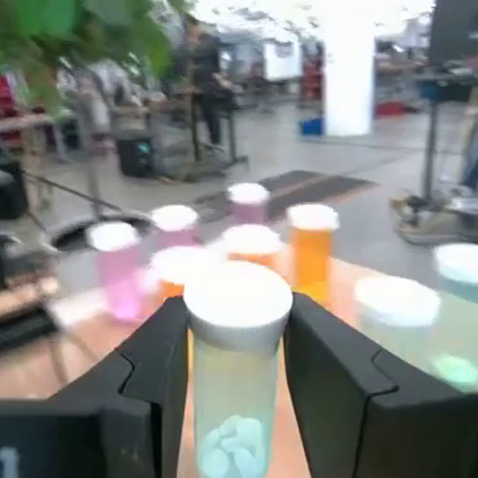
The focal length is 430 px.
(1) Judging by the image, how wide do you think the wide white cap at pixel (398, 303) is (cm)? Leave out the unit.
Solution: 2.9
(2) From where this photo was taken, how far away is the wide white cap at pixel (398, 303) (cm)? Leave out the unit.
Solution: 15.5
